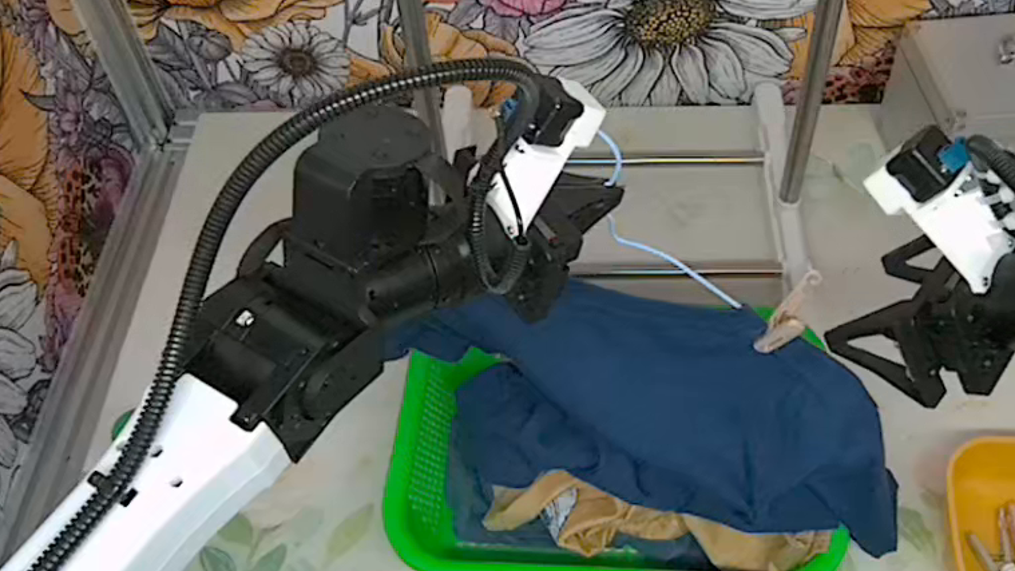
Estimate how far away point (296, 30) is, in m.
1.183
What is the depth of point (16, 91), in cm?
99.1
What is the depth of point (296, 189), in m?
0.501
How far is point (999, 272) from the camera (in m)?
0.579
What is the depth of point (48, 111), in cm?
104.3
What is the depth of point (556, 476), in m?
0.814
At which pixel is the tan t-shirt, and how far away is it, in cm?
(583, 523), 80.4 cm
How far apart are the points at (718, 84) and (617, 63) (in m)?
0.131
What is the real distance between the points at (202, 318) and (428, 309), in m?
0.123
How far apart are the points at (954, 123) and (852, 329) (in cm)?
47.6
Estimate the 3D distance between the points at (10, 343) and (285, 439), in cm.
64.0
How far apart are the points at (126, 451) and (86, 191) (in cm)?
77.8
